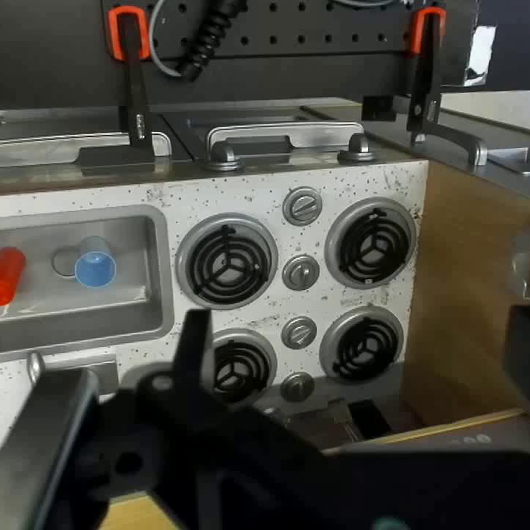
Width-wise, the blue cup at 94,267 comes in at 45 mm.
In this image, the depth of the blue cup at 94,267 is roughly 639 mm.
